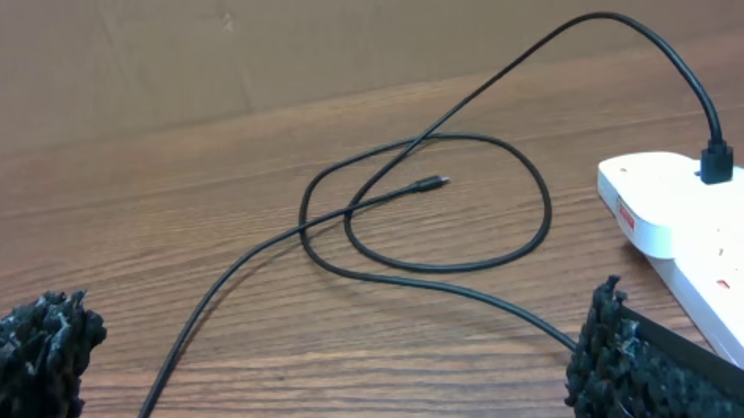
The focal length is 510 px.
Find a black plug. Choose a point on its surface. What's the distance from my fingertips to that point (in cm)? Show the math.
Where the fingertips would meet: at (335, 323), depth ≈ 9.5 cm
Black plug: at (716, 154), depth ≈ 26.8 cm
Ahead = object depth - fingertip depth = 26.8 - 9.5 = 17.3 cm
Right of the fingertips ≈ 20.1 cm
Down from the fingertips ≈ -2.5 cm
Total distance = sqrt(ahead^2 + right^2 + down^2) = sqrt(17.3^2 + 20.1^2 + (-2.5)^2) = 26.6 cm
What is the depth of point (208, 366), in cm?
30.9
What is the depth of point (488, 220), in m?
0.372
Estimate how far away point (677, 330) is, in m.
0.265
